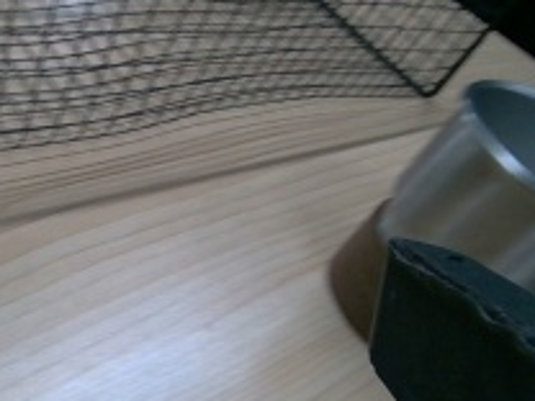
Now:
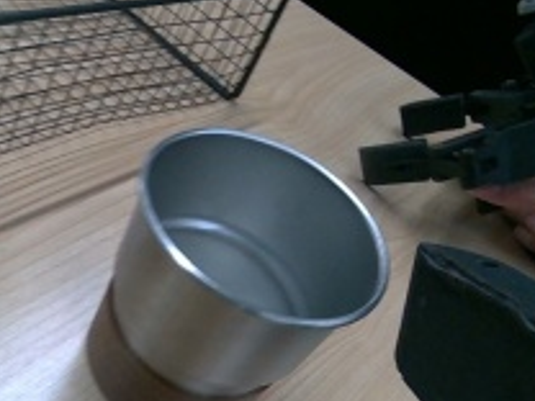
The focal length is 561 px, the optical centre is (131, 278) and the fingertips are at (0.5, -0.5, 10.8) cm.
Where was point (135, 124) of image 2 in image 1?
[344, 103]
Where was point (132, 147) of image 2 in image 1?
[345, 123]
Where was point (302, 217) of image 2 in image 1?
out of view
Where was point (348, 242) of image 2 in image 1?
out of view
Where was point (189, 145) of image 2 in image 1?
[492, 95]
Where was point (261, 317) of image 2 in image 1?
out of view
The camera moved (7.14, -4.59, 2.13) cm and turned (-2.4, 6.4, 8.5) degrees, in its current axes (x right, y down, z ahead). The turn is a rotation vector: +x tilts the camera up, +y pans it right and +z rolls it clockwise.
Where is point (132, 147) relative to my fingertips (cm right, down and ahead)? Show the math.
Match in image 1: (345, 123)
Lens distortion: small
Corrected for the turn = (345, 123) rotated by (2.4, -6.4, -8.5) degrees = (252, 78)
Parallax in x = 252 - 132 = 120 px
Pixels from centre = 252 - 131 = 121 px
Depth = (focal length × move right - pixels from centre × move ahead) / parallax = (561 × 7.14 - 121 × 2.13) / 120 = (4005.54 - 257.73) / 120 = 3747.81 / 120 = 31.2 cm
Right of the camera = (x - centre x) × depth / focal length = (132 - 131) × 31.2 / 561 = 0.1 cm
Down from the camera = (y - centre y) × depth / focal length = (147 - 278) × 31.2 / 561 = -7.3 cm
Offset = (right, down, depth) - fingertips = (0.1, -7.3, 31.2) - (0.5, -0.5, 10.8) = (-0.4, -6.8, 20.4) cm
Is that point where the fingertips would close? no
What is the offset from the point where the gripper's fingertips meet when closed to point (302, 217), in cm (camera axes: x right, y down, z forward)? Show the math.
Match in image 1: out of view, so can't triangulate
Estimated depth ≈ 19.8 cm
Right of the camera = (x - centre x) × depth / focal length = (302 - 131) × 19.8 / 561 = 6.0 cm
Down from the camera = (y - centre y) × depth / focal length = (217 - 278) × 19.8 / 561 = -2.2 cm
Offset = (right, down, depth) - fingertips = (6.0, -2.2, 19.8) - (0.5, -0.5, 10.8) = (5.5, -1.7, 9.0) cm
Is that point where the fingertips would close? no
